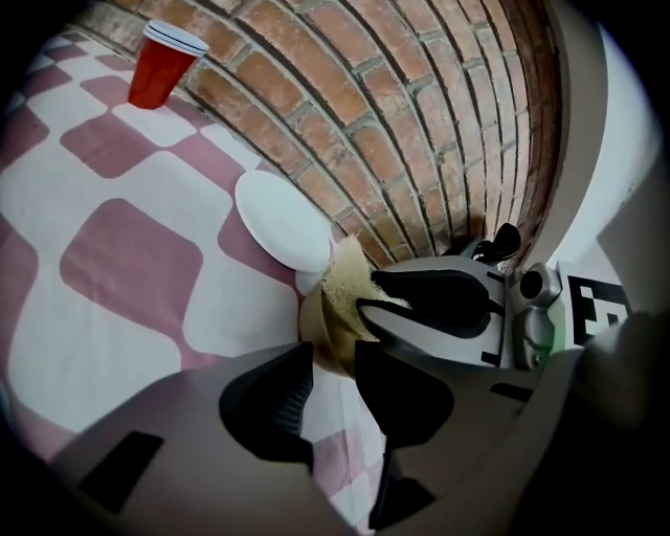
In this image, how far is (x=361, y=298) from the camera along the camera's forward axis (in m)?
0.118

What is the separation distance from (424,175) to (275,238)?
1.000 ft

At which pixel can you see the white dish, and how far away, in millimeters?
(280,220), 192 millimeters

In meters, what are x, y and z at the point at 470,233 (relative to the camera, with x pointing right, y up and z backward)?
(0.433, 0.108, -0.417)

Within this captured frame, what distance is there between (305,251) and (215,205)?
0.117 m

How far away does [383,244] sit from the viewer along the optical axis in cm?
42.0

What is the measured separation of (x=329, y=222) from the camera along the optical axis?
1.115 ft

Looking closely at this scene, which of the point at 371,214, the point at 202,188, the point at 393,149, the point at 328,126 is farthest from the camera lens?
the point at 371,214

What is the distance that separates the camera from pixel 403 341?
8.8 centimetres

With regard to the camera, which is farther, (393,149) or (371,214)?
(371,214)

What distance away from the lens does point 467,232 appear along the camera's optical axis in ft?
1.347

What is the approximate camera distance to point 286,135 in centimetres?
19.8

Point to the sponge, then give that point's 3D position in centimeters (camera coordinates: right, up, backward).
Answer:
[342, 285], at (0.5, -1.3, -11.7)

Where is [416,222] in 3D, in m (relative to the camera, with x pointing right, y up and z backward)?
(0.201, 0.113, -0.367)

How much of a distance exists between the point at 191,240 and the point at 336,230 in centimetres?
28.9

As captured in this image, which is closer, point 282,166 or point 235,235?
point 235,235

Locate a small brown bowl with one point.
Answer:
(313,333)

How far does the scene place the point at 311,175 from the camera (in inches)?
10.11

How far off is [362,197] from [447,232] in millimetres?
295

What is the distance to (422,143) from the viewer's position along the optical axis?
22.0cm
